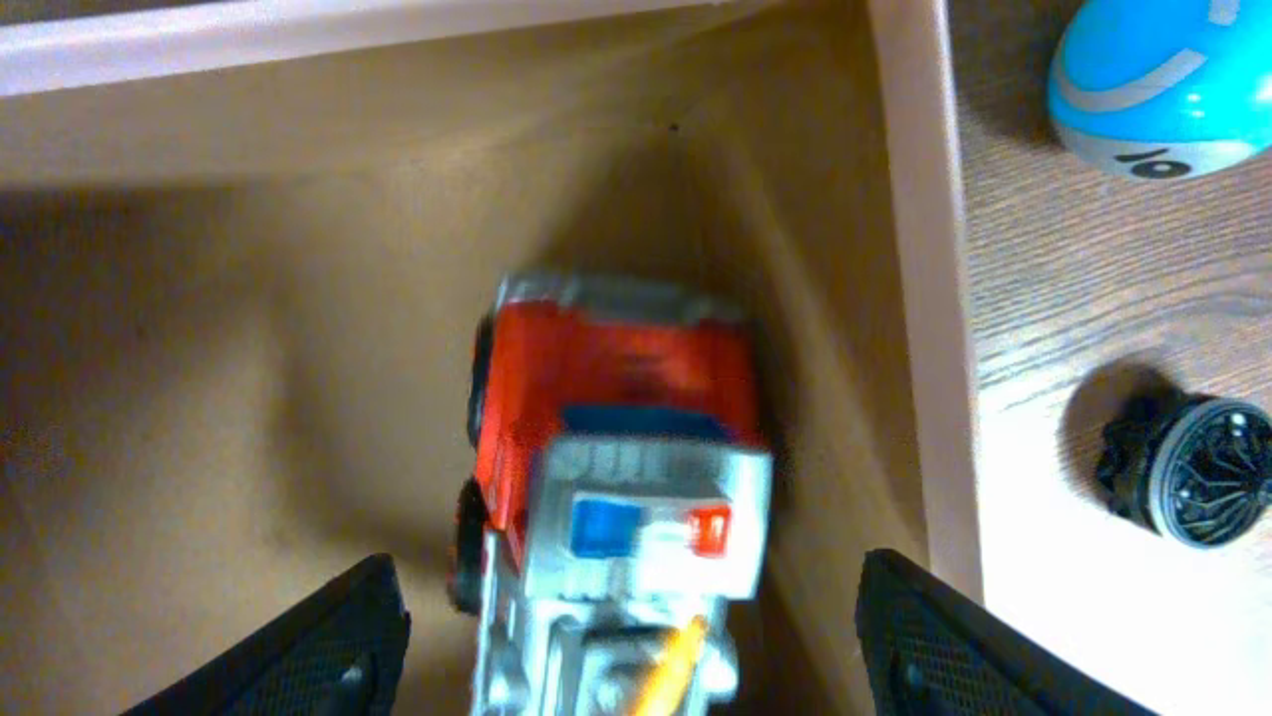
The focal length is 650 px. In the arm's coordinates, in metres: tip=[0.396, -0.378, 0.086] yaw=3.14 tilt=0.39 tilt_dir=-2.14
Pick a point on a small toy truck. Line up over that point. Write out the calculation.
Small toy truck: pixel (611, 528)
Where the gripper would land: (616, 553)
Gap right in the image ≈ -0.001 m
Gap up in the image ≈ 0.005 m
Image right, in the arm's axes = (cos(yaw), sin(yaw)) = (cos(3.14), sin(3.14)) = (-1.000, 0.002)
Image up, in the arm's axes = (-sin(yaw), cos(yaw)) = (-0.002, -1.000)
Move = gap right * image right + gap up * image up = -0.001 * (-1.000, 0.002) + 0.005 * (-0.002, -1.000) = (0.001, -0.005) m
Target = tip + move = (0.396, -0.378) + (0.001, -0.005) = (0.397, -0.383) m
Distance to move = sqrt(0.001^2 + (-0.005)^2) = 0.005 m
Lined up to begin with (within 0.02 m)? 0.005 < 0.02, so yes
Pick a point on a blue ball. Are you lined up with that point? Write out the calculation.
Blue ball: pixel (1159, 86)
Where the gripper would land: (616, 553)
Gap right in the image ≈ 0.142 m
Gap up in the image ≈ 0.093 m
Image right, in the arm's axes = (cos(yaw), sin(yaw)) = (cos(3.14), sin(3.14)) = (-1.000, 0.002)
Image up, in the arm's axes = (-sin(yaw), cos(yaw)) = (-0.002, -1.000)
Move = gap right * image right + gap up * image up = 0.142 * (-1.000, 0.002) + 0.093 * (-0.002, -1.000) = (-0.142, -0.093) m
Target = tip + move = (0.396, -0.378) + (-0.142, -0.093) = (0.254, -0.471) m
Distance to move = sqrt((-0.142)^2 + (-0.093)^2) = 0.170 m
Lined up (within 0.02 m)? 0.170 >= 0.02, so no
